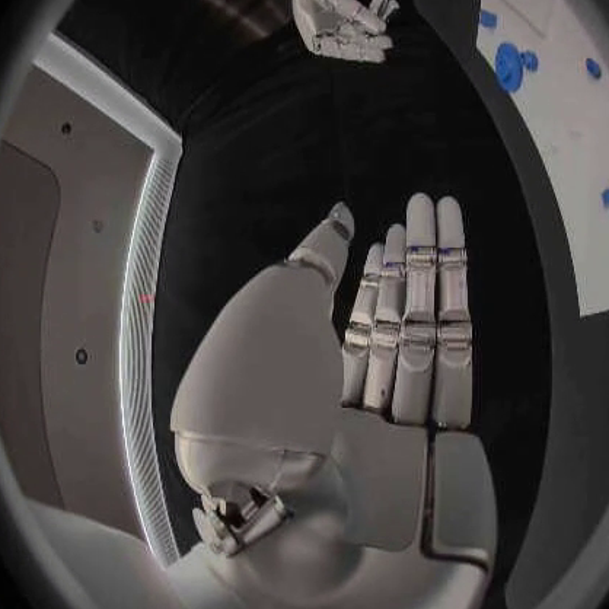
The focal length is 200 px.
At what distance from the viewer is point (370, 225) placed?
23.49 inches

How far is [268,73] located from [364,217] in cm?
119.8

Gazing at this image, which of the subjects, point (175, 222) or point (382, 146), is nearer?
point (382, 146)

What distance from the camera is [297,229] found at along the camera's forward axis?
712 mm

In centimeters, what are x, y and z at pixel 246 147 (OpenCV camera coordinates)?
(-32.4, -66.9, 91.8)

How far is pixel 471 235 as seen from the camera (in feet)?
1.44

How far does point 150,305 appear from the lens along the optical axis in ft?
3.22

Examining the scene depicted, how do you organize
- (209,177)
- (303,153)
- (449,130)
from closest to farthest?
(449,130), (303,153), (209,177)

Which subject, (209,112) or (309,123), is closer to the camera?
(309,123)

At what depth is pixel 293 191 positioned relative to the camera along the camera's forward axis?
2.450 ft

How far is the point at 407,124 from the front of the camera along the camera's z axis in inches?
22.84

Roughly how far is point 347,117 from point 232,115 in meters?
0.85

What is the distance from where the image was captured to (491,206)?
1.374 feet

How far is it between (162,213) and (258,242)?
87.2 cm

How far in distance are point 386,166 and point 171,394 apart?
1272mm

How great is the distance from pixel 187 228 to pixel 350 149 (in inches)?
36.51

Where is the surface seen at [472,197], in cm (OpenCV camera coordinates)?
(54.3, -27.6, 45.8)

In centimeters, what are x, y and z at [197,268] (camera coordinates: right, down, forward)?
(-53.5, -13.6, 90.7)

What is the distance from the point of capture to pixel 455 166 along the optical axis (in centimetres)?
49.2

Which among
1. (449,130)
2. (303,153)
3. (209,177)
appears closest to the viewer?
(449,130)

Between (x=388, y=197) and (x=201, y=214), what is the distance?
0.93 meters

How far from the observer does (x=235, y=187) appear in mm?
893

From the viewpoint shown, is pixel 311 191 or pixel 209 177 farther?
pixel 209 177
